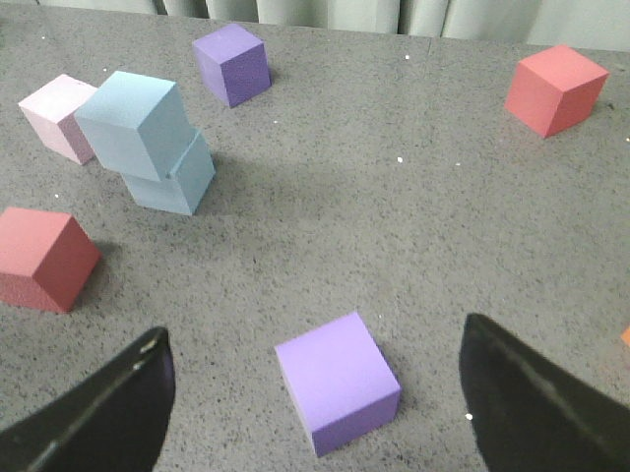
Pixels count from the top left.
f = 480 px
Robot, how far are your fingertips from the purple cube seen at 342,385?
19.6 cm in a straight line.

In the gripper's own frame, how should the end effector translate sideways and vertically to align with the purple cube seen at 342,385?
Go 1.4 cm to the right and 12.7 cm down.

